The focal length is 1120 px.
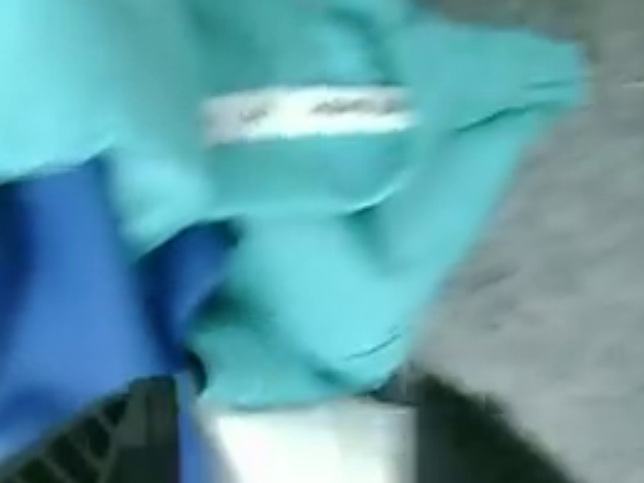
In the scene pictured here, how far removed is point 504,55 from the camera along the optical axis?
22.8cm

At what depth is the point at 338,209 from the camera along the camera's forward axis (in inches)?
8.70

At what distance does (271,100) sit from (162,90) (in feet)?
0.153

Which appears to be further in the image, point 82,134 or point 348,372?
point 348,372

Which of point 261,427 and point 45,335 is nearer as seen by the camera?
point 45,335

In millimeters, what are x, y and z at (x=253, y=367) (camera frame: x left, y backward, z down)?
(14, -222, 25)

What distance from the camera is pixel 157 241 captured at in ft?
0.668

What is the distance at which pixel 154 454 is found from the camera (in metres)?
0.118

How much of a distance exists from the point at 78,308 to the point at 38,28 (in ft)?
0.174

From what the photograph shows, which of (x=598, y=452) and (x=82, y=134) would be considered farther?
(x=598, y=452)

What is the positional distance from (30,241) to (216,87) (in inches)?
2.12

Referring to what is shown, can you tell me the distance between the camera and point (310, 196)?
8.72 inches

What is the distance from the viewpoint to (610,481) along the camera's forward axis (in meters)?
0.262

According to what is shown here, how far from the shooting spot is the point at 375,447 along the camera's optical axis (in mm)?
246

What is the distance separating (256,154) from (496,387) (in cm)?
8.2

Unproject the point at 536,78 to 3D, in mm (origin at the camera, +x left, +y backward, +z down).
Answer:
(-43, -230, -33)

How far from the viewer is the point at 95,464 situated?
11.2cm

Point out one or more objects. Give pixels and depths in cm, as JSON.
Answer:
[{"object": "blue shirt", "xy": [53, 340], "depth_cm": 20.1}]
